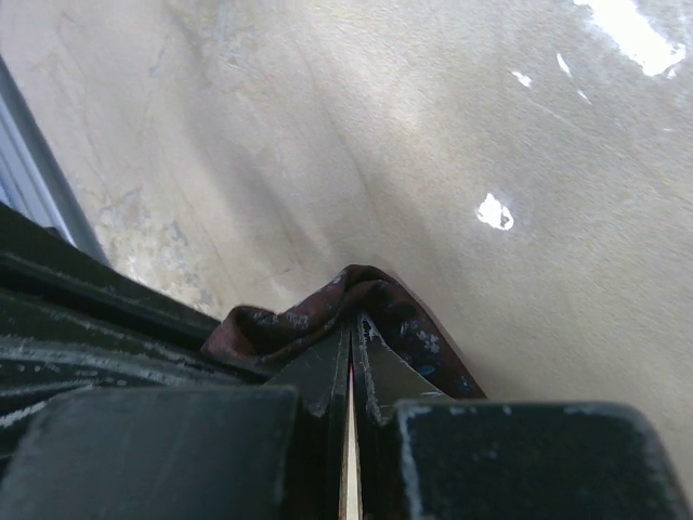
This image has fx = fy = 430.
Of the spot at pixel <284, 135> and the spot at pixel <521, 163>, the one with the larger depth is the spot at pixel <284, 135>.
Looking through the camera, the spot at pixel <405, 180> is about 139 mm away.
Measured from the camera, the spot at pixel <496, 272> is 126 mm away.
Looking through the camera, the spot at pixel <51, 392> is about 85 mm away.
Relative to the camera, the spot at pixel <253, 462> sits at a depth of 30 mm.
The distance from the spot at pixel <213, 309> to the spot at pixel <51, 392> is 131 mm.
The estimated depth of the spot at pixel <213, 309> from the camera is 216 mm.
